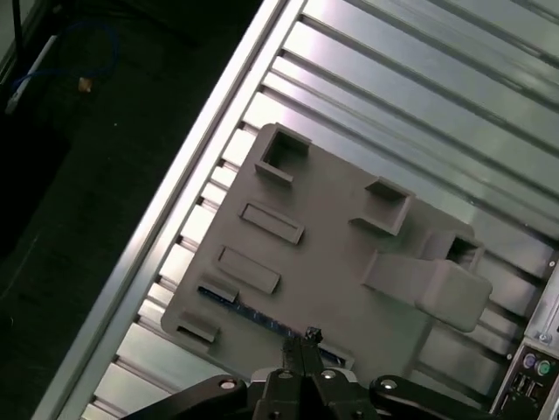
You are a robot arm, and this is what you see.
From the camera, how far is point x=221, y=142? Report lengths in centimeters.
31.8
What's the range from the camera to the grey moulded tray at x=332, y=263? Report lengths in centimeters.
30.6
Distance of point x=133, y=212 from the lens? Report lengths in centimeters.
110.3
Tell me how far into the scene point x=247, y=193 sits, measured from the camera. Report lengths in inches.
12.1
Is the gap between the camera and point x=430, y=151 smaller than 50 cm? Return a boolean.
true
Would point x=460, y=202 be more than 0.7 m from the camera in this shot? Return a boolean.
false
